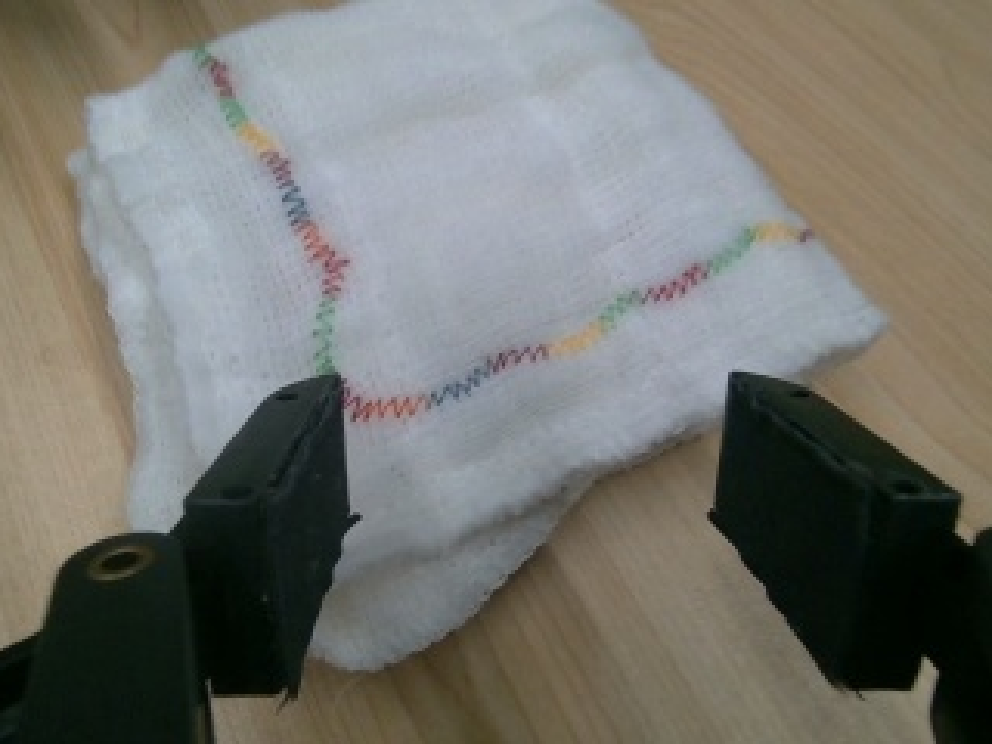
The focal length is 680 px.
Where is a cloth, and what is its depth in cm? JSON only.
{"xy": [420, 196], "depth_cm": 14.0}
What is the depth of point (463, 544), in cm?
12.5
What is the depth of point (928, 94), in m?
0.214
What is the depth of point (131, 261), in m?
0.137
